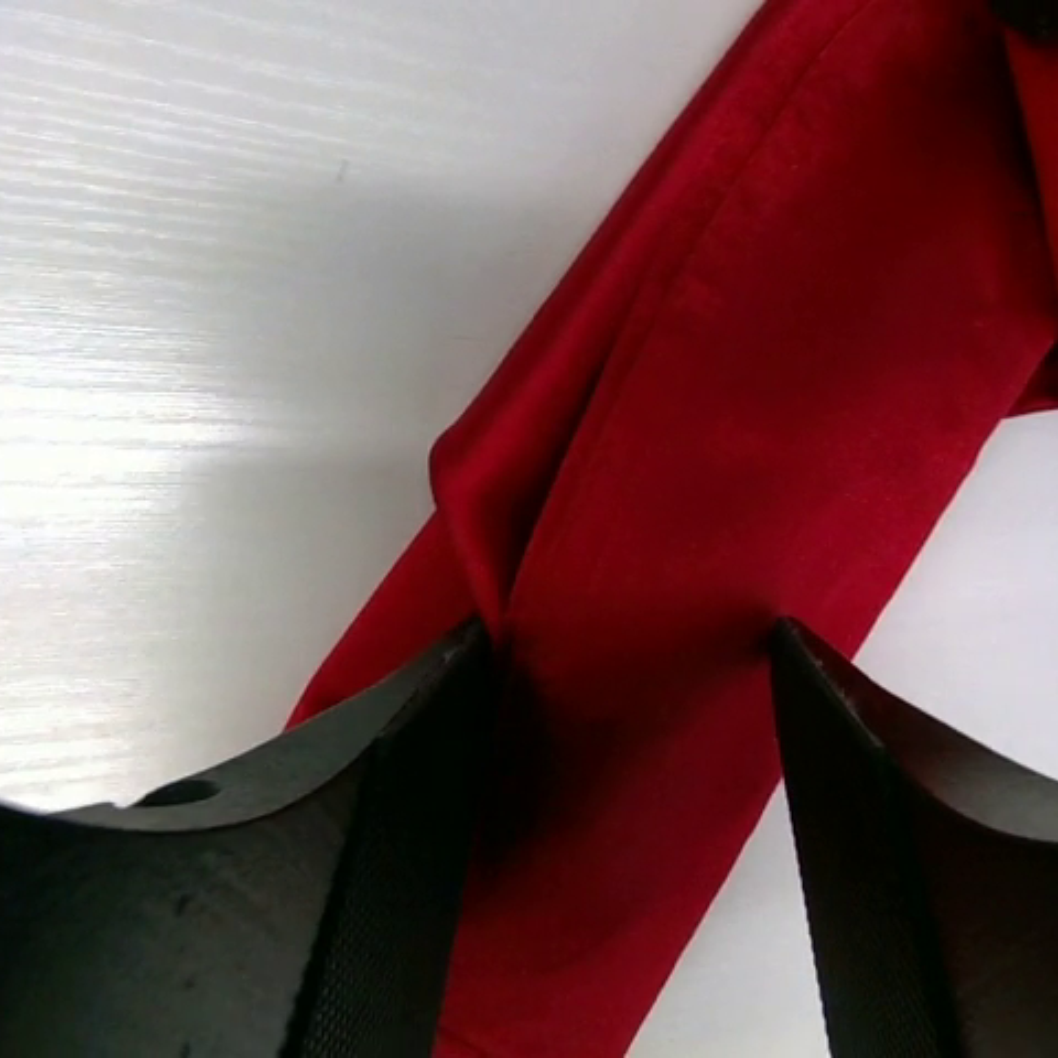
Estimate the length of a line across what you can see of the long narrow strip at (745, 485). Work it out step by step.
True span ≈ 8.8 cm
Opposite edges: (524, 334), (893, 587)
Span in pixels = √((893 − 524)² + (587 − 334)²) = 447 px
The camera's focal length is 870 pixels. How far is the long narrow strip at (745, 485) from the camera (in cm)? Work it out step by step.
Distance = focal length × true span / span in pixels = 870 × 8.8 / 447 = 17.1 cm
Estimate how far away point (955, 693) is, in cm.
20.0
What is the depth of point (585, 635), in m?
0.144
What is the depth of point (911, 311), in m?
0.162
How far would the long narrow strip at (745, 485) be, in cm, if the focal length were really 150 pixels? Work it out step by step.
Distance = focal length × true span / span in pixels = 150 × 8.8 / 447 = 3.0 cm
